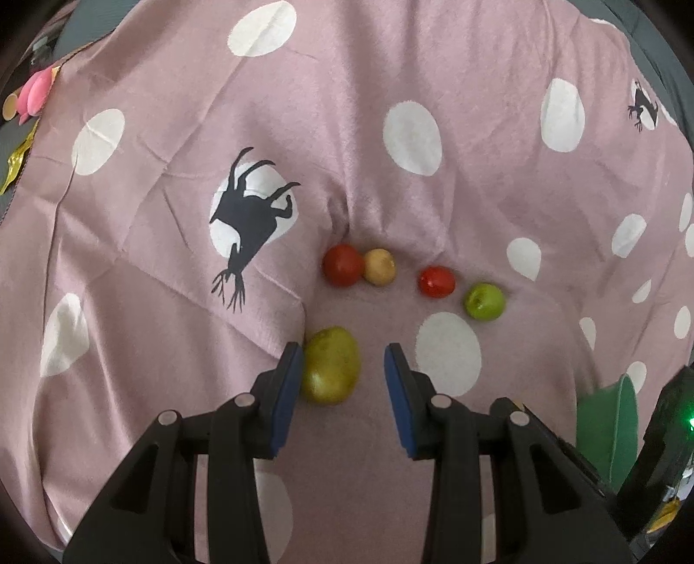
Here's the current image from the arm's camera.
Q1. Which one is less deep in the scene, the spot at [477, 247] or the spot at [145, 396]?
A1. The spot at [145, 396], I think.

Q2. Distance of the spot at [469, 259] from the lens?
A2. 20.2 cm or so.

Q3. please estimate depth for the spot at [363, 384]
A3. Roughly 15.9 cm from the viewpoint.

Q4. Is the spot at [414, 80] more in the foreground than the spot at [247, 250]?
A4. no

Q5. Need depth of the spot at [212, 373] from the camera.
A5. Looks like 13.2 cm.

